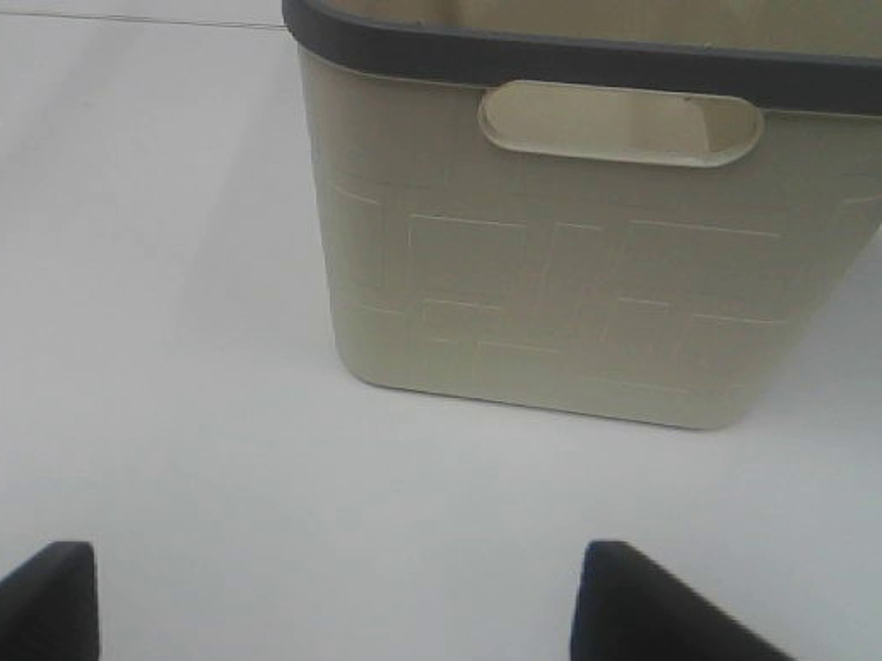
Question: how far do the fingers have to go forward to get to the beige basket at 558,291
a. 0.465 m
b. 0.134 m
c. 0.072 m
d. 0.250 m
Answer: d. 0.250 m

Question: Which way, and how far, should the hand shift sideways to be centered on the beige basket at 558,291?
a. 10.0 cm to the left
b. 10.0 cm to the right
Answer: b. 10.0 cm to the right

